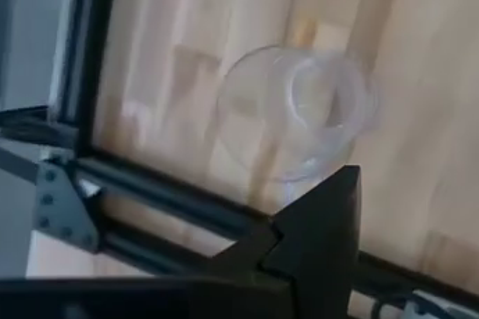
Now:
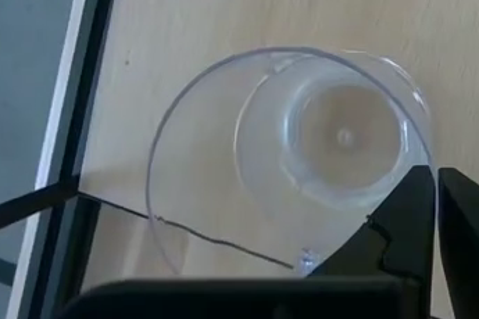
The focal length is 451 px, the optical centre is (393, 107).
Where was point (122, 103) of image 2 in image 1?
out of view
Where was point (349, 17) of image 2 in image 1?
out of view
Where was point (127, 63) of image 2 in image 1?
out of view
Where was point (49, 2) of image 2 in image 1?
out of view
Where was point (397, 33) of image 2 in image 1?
out of view
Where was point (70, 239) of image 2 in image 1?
out of view
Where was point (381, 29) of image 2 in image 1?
out of view
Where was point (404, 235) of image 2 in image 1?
on the gripper
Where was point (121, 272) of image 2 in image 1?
out of view
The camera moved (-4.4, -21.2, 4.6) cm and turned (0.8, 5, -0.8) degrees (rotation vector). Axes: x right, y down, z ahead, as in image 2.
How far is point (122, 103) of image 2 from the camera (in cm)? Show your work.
In image 1: out of view, so can't triangulate
Estimated depth ≈ 19.8 cm
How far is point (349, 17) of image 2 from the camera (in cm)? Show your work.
In image 1: out of view, so can't triangulate
Estimated depth ≈ 18.3 cm
